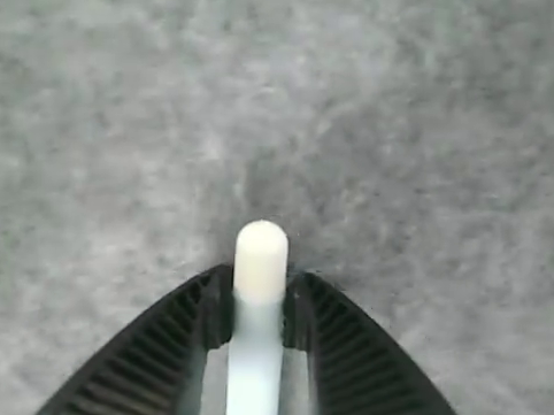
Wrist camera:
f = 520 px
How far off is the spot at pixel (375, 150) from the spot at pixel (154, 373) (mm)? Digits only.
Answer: 68
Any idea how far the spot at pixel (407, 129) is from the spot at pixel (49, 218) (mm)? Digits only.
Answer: 87
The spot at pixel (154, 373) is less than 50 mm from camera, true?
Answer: nope
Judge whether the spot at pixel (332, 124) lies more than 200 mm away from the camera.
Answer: nope
